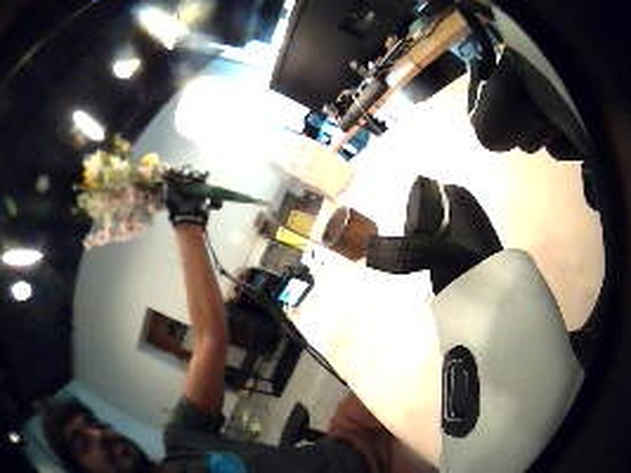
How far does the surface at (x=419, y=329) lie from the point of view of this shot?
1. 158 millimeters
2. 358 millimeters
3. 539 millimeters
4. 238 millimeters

4.

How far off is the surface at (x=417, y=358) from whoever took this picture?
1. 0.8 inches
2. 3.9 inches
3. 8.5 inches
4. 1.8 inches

3.

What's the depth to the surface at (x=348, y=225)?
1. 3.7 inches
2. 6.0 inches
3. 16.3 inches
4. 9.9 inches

3.

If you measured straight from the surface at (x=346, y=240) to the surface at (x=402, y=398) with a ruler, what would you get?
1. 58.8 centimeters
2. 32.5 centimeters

2.

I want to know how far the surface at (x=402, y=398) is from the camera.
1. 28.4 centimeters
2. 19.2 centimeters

2.

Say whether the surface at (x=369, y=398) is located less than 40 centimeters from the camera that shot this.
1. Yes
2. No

1.

